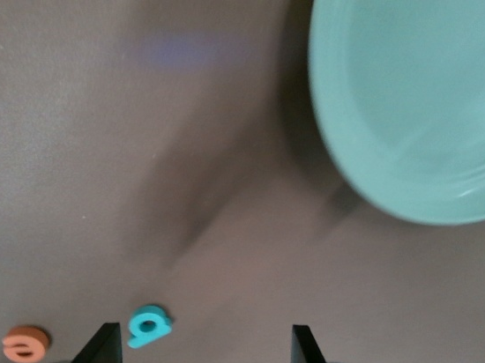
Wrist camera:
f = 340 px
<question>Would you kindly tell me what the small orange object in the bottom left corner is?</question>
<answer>It looks like a small orange piece shaped like a letter "e".</answer>
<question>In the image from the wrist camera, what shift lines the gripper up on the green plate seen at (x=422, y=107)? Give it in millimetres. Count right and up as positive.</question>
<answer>117, 115</answer>
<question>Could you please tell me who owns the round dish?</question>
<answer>Sorry, the photo can't show that.</answer>
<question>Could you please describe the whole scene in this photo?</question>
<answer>A smooth brownish-grey surface is seen from above, with part of a round mint-coloured dish at the upper right. Near the lower left are two small letter-shaped pieces, one orange and one blue. The dark tips of a gripper show at the bottom edge, and soft shadows fall across the surface.</answer>
